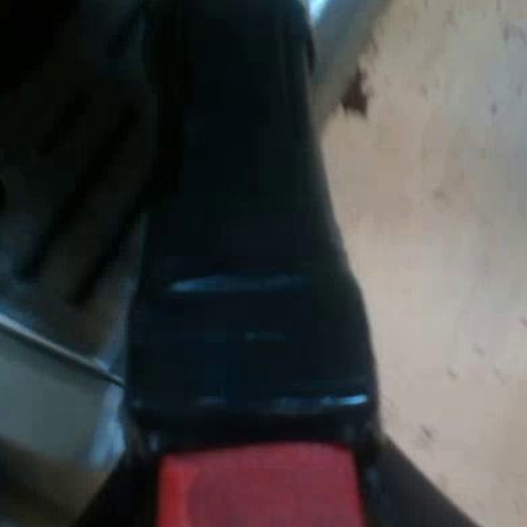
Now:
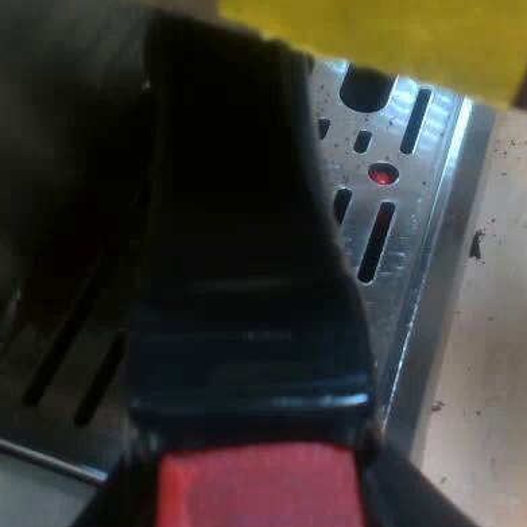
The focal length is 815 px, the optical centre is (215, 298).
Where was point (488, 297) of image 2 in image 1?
[366, 158]
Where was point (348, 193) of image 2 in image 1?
hidden
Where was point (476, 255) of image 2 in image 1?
[363, 115]
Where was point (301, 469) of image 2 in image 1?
moved
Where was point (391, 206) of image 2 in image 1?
hidden
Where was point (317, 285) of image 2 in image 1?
moved
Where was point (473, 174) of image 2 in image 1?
[353, 8]
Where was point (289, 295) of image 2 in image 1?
moved
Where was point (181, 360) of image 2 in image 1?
moved
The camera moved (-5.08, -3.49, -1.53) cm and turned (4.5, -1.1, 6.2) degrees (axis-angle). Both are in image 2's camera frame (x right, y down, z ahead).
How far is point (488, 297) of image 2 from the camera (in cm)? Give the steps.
Same point in image 1: (366, 158)
Lens distortion: small
With the camera's turn undone = (366, 158) rotated by (-4.5, 1.1, -6.2) degrees = (368, 207)
Shift in x = 368 - 488 = -120 px
Pixels from centre = 368 - 215 = 153 px
Depth = (focal length × move right - pixels from centre × move ahead) / shift = (815 × (-5.08) - 153 × (-1.53)) / (-120) = (-4140.2 - (-234.09)) / (-120) = -3906.11 / (-120) = 32.6 cm
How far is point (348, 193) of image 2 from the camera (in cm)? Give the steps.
Same point in image 1: hidden, so can't triangulate
Depth by eye ≈ 28.5 cm
